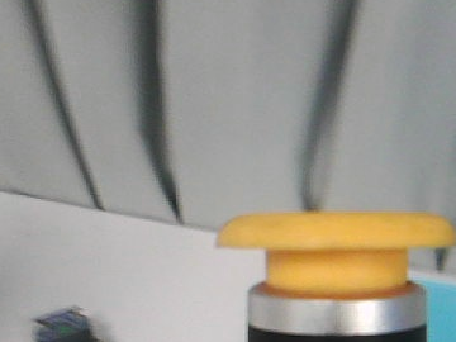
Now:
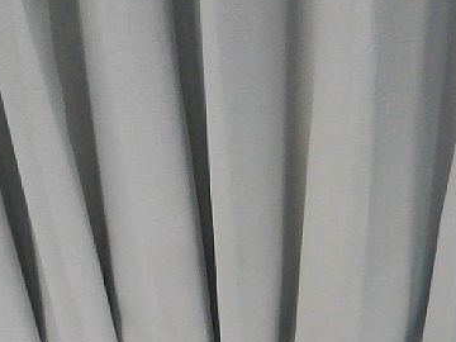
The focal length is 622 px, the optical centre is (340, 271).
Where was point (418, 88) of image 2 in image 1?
out of view
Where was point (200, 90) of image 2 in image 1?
out of view
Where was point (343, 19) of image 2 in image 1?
out of view
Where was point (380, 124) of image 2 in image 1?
out of view
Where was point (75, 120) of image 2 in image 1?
out of view
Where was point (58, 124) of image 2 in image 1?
out of view
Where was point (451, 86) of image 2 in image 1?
out of view
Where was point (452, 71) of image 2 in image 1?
out of view
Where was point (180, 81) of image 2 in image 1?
out of view
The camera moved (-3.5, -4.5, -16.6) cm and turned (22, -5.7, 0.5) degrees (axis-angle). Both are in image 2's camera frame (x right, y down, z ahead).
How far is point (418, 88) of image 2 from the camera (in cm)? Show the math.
Same point in image 1: out of view, so can't triangulate
Depth by eye: about 51.1 cm
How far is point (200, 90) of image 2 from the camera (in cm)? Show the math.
Same point in image 1: out of view, so can't triangulate
Depth by eye: about 57.9 cm
